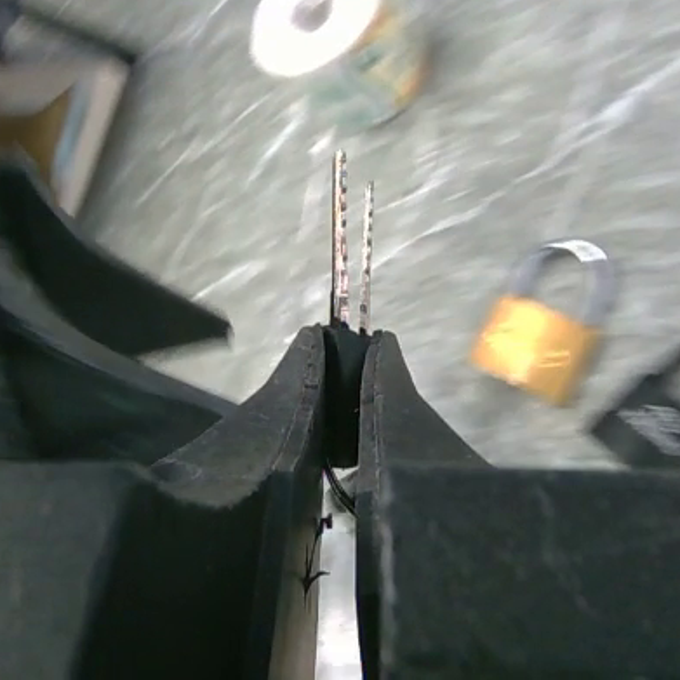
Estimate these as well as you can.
### If the image is cropped to the columns between its right edge and the brass padlock at (536,348)'s center, is the black padlock at (651,428)'s center inside the crop?
yes

### From the camera's view, the space between the black padlock at (651,428) and the brass padlock at (536,348) lies on which side of the black padlock at (651,428), right or left?
left

